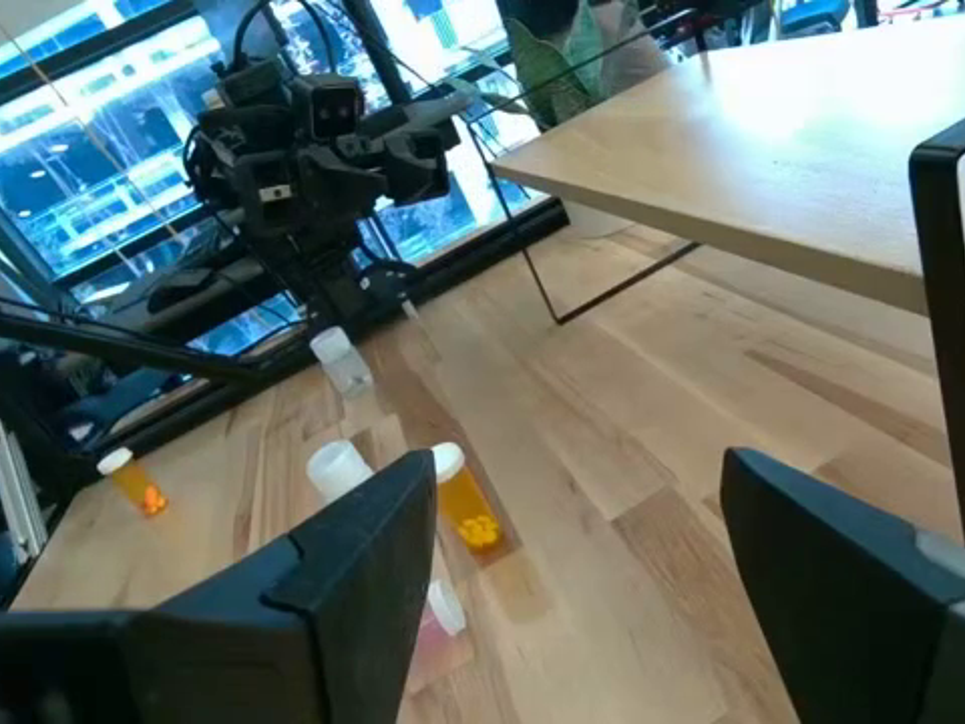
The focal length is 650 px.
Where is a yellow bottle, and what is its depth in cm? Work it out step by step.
Pixel: (463, 503)
Endpoints: (434, 448), (486, 548)
Size in pixels = √((486 − 434)² + (548 − 448)²) = 113 px
True size ≈ 6.3 cm
Depth = focal length × true size ÷ size in pixels = 650 × 6.3 ÷ 113 = 36.2 cm
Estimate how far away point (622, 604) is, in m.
0.293
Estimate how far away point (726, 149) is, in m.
0.288
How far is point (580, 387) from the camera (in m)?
0.461
